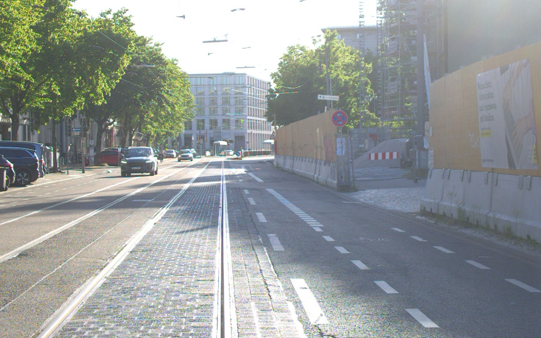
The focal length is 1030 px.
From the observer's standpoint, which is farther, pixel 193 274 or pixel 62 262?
pixel 62 262

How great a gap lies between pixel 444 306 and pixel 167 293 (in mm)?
2855

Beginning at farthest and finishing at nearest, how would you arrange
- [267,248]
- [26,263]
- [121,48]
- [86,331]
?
[121,48]
[267,248]
[26,263]
[86,331]

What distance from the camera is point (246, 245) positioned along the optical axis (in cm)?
1536

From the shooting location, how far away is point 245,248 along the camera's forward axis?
1488cm

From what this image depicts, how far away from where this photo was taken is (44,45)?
42899mm

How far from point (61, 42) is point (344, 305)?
1544 inches

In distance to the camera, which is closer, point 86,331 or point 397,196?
point 86,331

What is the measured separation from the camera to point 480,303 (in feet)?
32.1

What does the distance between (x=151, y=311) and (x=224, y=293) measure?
47.7 inches

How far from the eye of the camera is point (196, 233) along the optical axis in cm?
1748

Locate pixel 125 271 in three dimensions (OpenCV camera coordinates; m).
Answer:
(-1.74, 1.22, 12.42)

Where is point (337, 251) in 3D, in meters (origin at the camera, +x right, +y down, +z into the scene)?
(0.93, 1.14, 14.44)

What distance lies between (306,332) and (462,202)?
13.3 m

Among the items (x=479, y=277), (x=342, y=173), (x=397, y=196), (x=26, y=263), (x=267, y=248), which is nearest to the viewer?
(x=479, y=277)

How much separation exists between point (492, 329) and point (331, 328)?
132cm

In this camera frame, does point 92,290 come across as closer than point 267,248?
Yes

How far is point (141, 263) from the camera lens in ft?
43.6

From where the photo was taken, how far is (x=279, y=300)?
10.0m

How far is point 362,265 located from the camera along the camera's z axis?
1270cm

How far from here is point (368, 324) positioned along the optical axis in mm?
8642

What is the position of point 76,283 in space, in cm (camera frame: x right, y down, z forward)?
(-213, 126, 1137)

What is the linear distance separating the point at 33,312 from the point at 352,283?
3.47m
